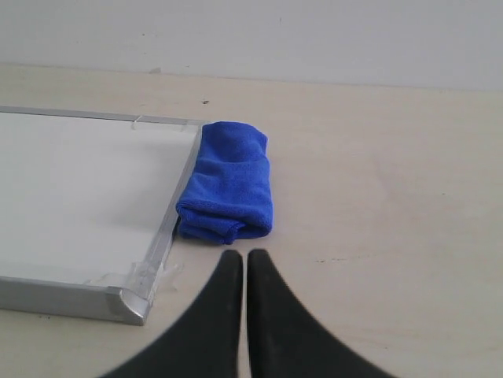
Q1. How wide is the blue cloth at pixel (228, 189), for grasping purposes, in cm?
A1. 8.5 cm

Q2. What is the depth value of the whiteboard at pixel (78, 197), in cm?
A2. 40.3 cm

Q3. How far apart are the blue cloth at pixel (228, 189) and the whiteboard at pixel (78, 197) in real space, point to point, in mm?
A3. 158 mm

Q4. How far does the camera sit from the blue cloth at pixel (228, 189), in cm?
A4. 37.9 cm

